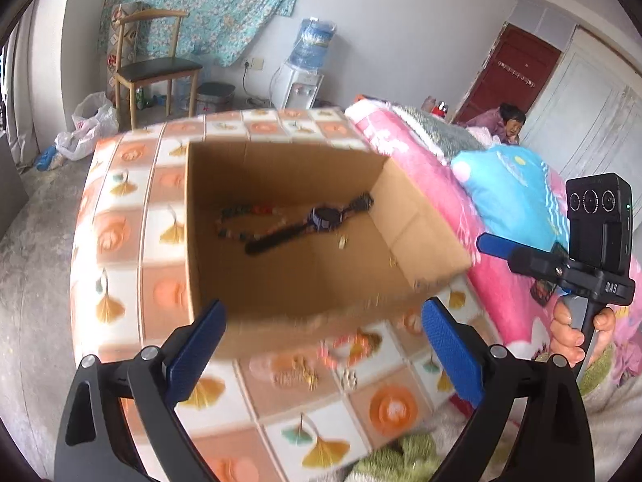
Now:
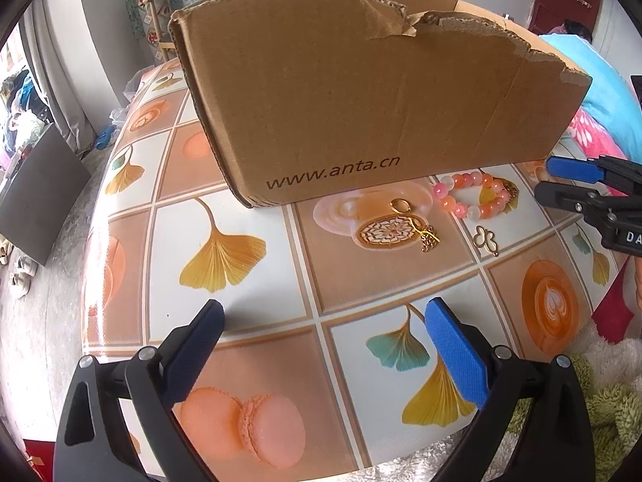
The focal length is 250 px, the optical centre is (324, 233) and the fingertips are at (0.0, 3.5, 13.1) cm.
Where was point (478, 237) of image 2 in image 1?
[344, 377]
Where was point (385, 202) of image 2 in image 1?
[289, 360]
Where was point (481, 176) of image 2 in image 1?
[354, 336]
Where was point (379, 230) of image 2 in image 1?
[285, 377]
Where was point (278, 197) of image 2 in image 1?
[230, 353]
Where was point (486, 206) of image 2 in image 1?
[352, 360]
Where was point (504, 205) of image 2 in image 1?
[367, 353]
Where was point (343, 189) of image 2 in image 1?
[266, 349]
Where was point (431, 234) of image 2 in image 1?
[315, 378]
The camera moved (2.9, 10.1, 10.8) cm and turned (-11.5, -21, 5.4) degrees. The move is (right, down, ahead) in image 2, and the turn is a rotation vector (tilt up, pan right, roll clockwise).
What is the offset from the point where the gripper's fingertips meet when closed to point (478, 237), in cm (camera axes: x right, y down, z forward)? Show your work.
In image 1: (344, 377)
Lens distortion: too large to triangulate
Depth by eye ≈ 13.5 cm
Right of the camera ≈ 9.6 cm
Down from the camera ≈ 0.3 cm
Offset = (right, down, depth) - fingertips = (9.6, 0.3, 13.5) - (0.0, 3.5, 13.1) = (9.6, -3.2, 0.4) cm
If I closed now, would that point be between the fingertips? no
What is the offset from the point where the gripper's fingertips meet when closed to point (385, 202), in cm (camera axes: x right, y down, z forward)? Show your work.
In image 1: (289, 360)
Lens distortion: too large to triangulate
Depth by eye ≈ 14.8 cm
Right of the camera = (x - centre x) * depth / focal length = (385 - 324) * 14.8 / 250 = 3.6 cm
Down from the camera = (y - centre y) * depth / focal length = (202 - 233) * 14.8 / 250 = -1.8 cm
Offset = (right, down, depth) - fingertips = (3.6, -1.8, 14.8) - (0.0, 3.5, 13.1) = (3.6, -5.3, 1.7) cm
If I closed now, would that point be between the fingertips? no
